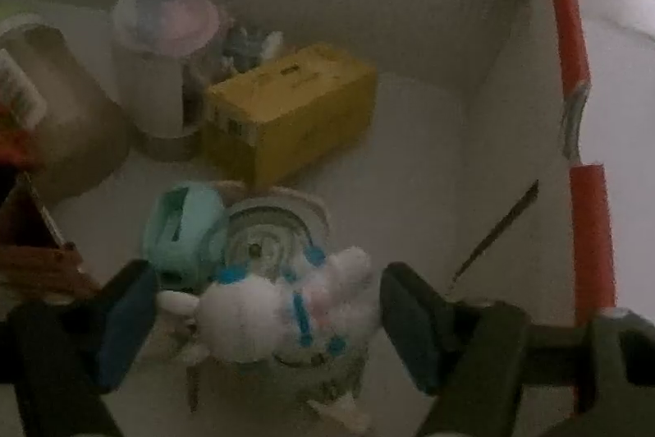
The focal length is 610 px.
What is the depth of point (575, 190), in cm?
14.2
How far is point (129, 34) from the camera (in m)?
0.201
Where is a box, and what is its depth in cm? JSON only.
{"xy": [277, 117], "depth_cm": 20.8}
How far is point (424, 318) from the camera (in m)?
0.108
